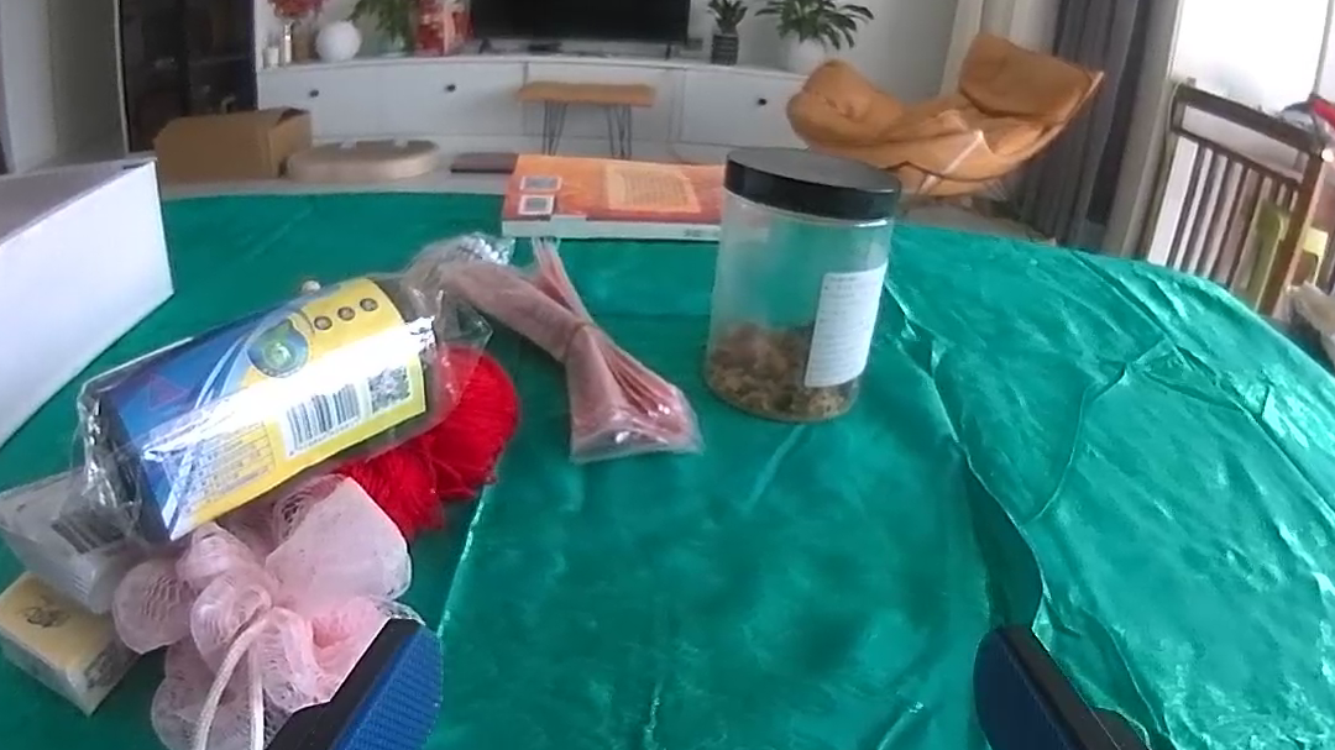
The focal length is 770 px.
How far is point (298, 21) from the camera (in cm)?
250.4
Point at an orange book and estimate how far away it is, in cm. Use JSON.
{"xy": [576, 198], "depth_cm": 57.8}
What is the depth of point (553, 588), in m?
0.263
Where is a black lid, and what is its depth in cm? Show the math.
Position in the image: (775, 176)
Opposite edges: (725, 166), (899, 200)
Apparent size = √((899 − 725)² + (200 − 166)²) = 177 px
Actual size ≈ 8.0 cm
Depth = focal length × actual size ÷ apparent size = 770 × 8.0 ÷ 177 = 34.8 cm
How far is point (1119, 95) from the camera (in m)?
2.127
